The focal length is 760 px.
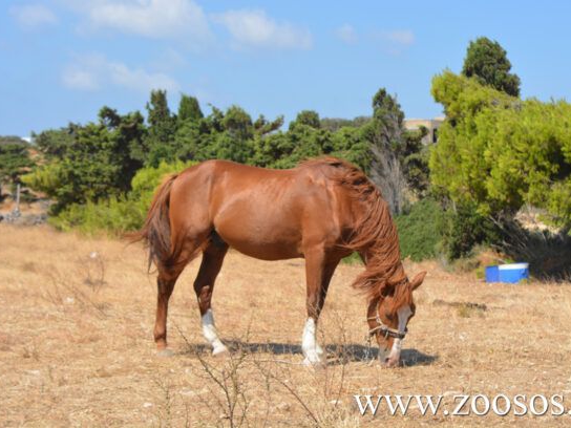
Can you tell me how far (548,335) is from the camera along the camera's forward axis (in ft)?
27.0

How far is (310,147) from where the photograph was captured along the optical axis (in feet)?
72.7

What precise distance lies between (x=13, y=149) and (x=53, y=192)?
65.7ft

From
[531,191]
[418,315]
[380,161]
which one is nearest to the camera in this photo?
[418,315]

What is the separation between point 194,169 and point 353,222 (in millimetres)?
1938

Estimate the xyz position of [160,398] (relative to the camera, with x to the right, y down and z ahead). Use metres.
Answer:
(-0.95, 1.40, 5.80)

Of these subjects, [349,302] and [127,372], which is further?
[349,302]

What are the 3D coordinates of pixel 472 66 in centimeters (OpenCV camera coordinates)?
(454, -357, 1847)

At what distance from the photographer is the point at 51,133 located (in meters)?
43.1

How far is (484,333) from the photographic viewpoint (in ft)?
28.0

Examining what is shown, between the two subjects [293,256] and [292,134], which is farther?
[292,134]

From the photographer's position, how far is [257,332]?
9.05 meters

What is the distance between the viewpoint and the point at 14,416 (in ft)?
17.5

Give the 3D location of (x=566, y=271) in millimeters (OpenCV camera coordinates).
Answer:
(5667, 1155, 15376)

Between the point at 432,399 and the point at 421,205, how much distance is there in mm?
14022

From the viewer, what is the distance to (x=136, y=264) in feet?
50.2

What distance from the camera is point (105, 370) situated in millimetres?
6690

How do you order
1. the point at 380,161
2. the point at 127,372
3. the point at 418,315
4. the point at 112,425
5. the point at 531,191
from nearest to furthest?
the point at 112,425 → the point at 127,372 → the point at 418,315 → the point at 531,191 → the point at 380,161

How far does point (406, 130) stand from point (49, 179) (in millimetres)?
11689

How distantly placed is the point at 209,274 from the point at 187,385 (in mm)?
1973

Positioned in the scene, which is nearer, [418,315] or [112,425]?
[112,425]

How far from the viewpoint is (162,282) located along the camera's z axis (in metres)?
7.97

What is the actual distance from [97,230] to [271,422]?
17.2 m
